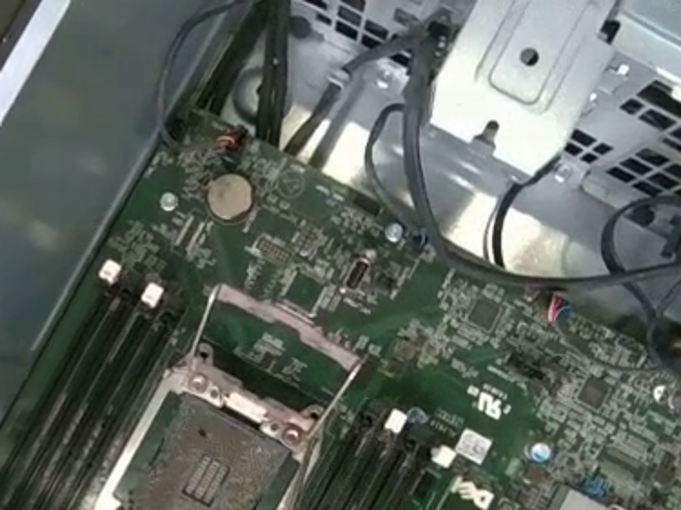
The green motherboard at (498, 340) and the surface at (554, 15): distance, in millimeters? Roughly 134 millimetres
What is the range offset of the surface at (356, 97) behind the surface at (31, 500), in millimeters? Roughly 59 millimetres
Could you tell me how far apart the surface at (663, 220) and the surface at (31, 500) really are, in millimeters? Roughly 314 millimetres
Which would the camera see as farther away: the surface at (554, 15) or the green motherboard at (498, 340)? The green motherboard at (498, 340)
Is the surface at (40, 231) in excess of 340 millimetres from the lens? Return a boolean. False
